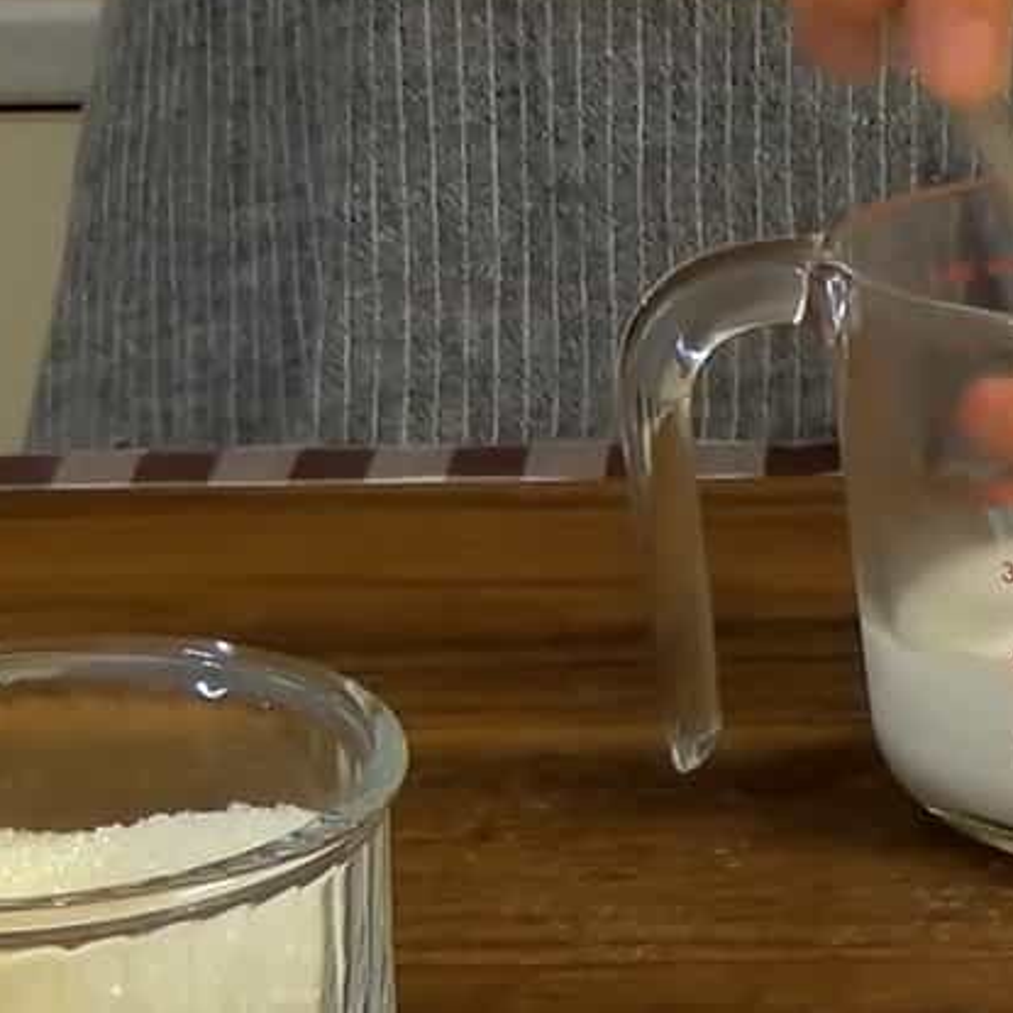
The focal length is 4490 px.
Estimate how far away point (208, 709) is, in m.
0.71
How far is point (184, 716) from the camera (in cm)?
71.4
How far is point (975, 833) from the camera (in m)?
0.80
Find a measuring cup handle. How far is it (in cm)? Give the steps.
Position in the image: (672, 457)
Opposite edges: (672, 760), (716, 252)
Span in pixels = √((716 − 672)² + (760 − 252)²) = 510 px
Real span ≈ 9.3 cm
Depth = focal length × real span ÷ span in pixels = 4490 × 9.3 ÷ 510 = 81.9 cm
